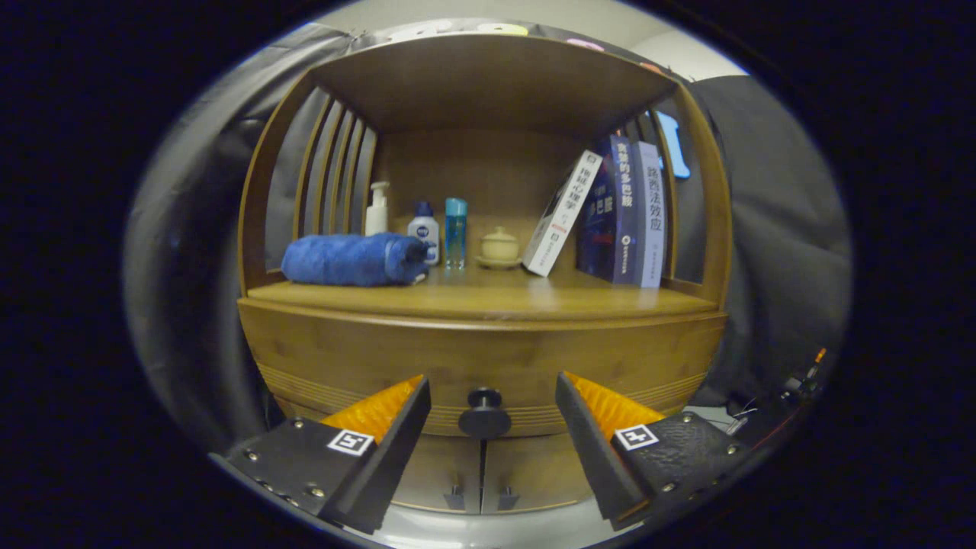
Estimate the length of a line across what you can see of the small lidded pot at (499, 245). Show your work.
Physical size ≈ 7.0 cm
Opposite edges: (479, 247), (519, 247)
Apparent size = 519 − 479 = 40 px
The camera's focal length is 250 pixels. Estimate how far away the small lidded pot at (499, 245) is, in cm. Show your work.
Distance from the camera = focal length × physical size ÷ apparent size = 250 × 7.0 ÷ 40 = 43.8 cm
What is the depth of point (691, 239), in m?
0.60
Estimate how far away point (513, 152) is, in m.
0.49
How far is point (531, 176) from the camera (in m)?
0.50
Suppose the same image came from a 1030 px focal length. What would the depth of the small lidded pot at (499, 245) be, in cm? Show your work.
Distance from the camera = focal length × physical size ÷ apparent size = 1030 × 7.0 ÷ 40 = 180.2 cm
